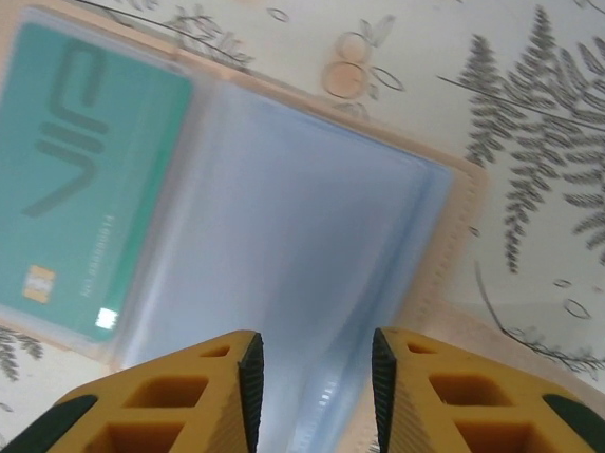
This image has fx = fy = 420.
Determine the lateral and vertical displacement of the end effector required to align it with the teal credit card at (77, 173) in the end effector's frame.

left by 3.0 in / up by 0.9 in

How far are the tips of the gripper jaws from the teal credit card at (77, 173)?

3.7 in

